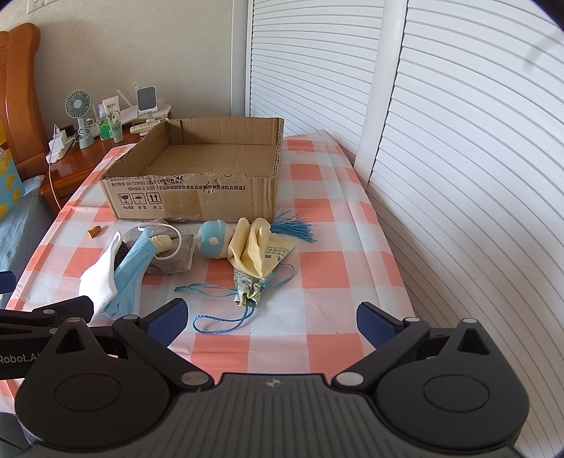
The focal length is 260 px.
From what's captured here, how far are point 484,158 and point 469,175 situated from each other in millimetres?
38

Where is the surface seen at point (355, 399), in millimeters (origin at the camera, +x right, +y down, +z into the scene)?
(18, 35, 49)

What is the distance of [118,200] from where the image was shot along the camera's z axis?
33.4 cm

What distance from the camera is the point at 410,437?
0.04m

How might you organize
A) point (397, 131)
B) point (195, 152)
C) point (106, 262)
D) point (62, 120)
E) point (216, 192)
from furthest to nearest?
1. point (62, 120)
2. point (195, 152)
3. point (397, 131)
4. point (216, 192)
5. point (106, 262)

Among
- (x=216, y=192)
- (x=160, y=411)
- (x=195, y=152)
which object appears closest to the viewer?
(x=160, y=411)

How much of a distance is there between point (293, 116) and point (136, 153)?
1.711 ft

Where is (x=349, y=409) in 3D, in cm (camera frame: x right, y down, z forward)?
(1.6, 3.6, 4.6)

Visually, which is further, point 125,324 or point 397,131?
point 397,131

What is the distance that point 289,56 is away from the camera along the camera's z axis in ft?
2.13

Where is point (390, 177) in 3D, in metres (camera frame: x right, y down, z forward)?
(0.215, -0.117, 0.440)

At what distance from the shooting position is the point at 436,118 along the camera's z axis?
30.6 cm

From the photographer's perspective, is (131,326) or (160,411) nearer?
(160,411)

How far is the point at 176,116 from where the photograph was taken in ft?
3.28

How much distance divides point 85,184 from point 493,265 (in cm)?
75.0

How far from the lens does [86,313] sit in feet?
0.41

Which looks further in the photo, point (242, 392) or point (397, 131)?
point (397, 131)

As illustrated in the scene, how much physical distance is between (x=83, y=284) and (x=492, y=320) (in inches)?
23.00

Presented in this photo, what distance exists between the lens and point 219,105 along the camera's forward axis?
104.6 cm

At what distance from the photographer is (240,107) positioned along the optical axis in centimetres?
107.3

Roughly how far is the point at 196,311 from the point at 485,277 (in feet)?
1.32

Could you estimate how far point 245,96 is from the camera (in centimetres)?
103.3

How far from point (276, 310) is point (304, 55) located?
0.67 metres
